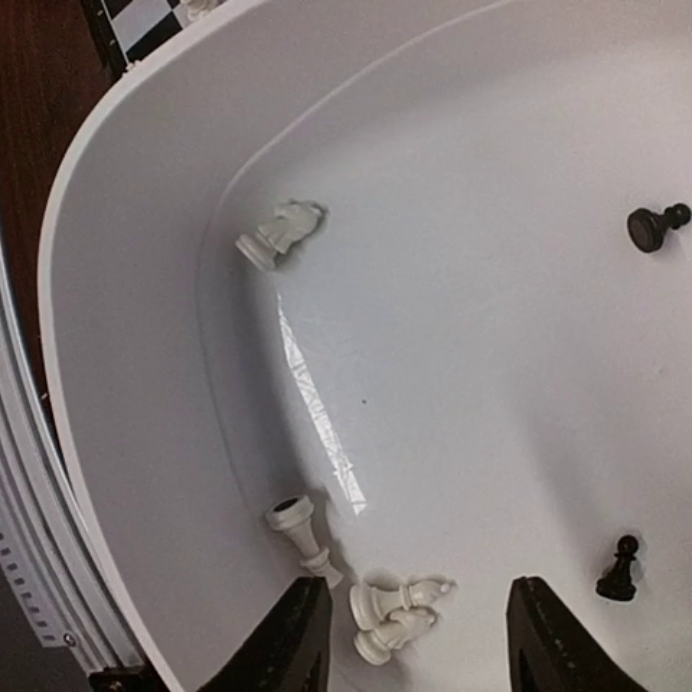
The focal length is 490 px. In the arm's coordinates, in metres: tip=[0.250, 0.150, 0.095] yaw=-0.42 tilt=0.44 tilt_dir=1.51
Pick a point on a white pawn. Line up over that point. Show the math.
White pawn: at (405, 626)
Going straight down, the gripper lands at: (455, 489)
Error right in the picture ≈ -0.021 m
Error up in the picture ≈ -0.060 m
Picture right, in the arm's axes = (cos(yaw), sin(yaw)) = (cos(-0.42), sin(-0.42)) = (0.913, -0.408)
Picture up, in the arm's axes = (-sin(yaw), cos(yaw)) = (0.408, 0.913)
Move = error right × picture right + error up × picture up = -0.021 × (0.913, -0.408) + (-0.060) × (0.408, 0.913) = (-0.044, -0.046) m
Goal = tip + move = (0.250, 0.150) + (-0.044, -0.046) = (0.206, 0.104) m
Distance to move = √((-0.044)² + (-0.046)²) = 0.064 m
Lined up to begin with (within 0.02 m)? 0.064 ≥ 0.02, so no
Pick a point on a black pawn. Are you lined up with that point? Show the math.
Black pawn: at (616, 587)
Going straight down, the gripper lands at: (455, 489)
Error right in the picture ≈ 0.061 m
Error up in the picture ≈ -0.038 m
Picture right, in the arm's axes = (cos(yaw), sin(yaw)) = (cos(-0.42), sin(-0.42)) = (0.913, -0.408)
Picture up, in the arm's axes = (-sin(yaw), cos(yaw)) = (0.408, 0.913)
Move = error right × picture right + error up × picture up = 0.061 × (0.913, -0.408) + (-0.038) × (0.408, 0.913) = (0.040, -0.060) m
Goal = tip + move = (0.250, 0.150) + (0.040, -0.060) = (0.290, 0.090) m
Distance to move = √(0.040² + (-0.060)²) = 0.072 m
Lined up (within 0.02 m)? 0.072 ≥ 0.02, so no
